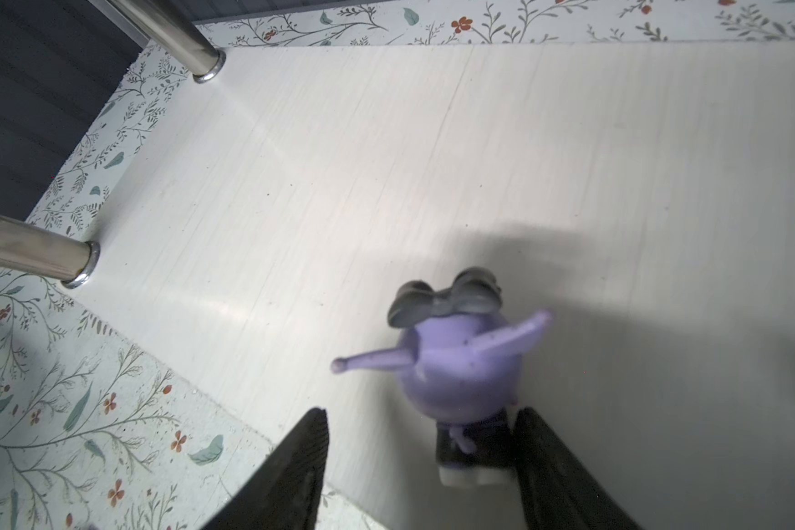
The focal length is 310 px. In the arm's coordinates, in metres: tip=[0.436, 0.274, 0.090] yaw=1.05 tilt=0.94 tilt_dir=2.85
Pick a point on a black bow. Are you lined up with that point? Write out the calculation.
Black bow: pixel (459, 303)
Where the gripper would land if lowered vertically: (429, 422)
Offset right in the image: about 0.019 m
Offset up in the image: about 0.027 m
Image right, in the arm's axes = (cos(yaw), sin(yaw)) = (cos(1.05), sin(1.05)) = (0.498, 0.867)
Image up, in the arm's axes = (-sin(yaw), cos(yaw)) = (-0.867, 0.498)
Move = offset right * image right + offset up * image up = 0.019 * (0.498, 0.867) + 0.027 * (-0.867, 0.498) = (-0.014, 0.030) m
Goal = tip + move = (0.436, 0.274) + (-0.014, 0.030) = (0.422, 0.304) m
Length of the move = sqrt((-0.014)^2 + 0.030^2) = 0.033 m
Lined up (within 0.02 m)? 0.033 >= 0.02, so no
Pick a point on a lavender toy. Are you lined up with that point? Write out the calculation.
Lavender toy: pixel (453, 360)
Where the gripper would land if lowered vertically: (429, 422)
Offset right in the image: about 0.016 m
Offset up in the image: about 0.014 m
Image right, in the arm's axes = (cos(yaw), sin(yaw)) = (cos(1.05), sin(1.05)) = (0.498, 0.867)
Image up, in the arm's axes = (-sin(yaw), cos(yaw)) = (-0.867, 0.498)
Move = offset right * image right + offset up * image up = 0.016 * (0.498, 0.867) + 0.014 * (-0.867, 0.498) = (-0.004, 0.021) m
Goal = tip + move = (0.436, 0.274) + (-0.004, 0.021) = (0.432, 0.295) m
Length of the move = sqrt((-0.004)^2 + 0.021^2) = 0.021 m
Lined up (within 0.02 m)? 0.021 >= 0.02, so no
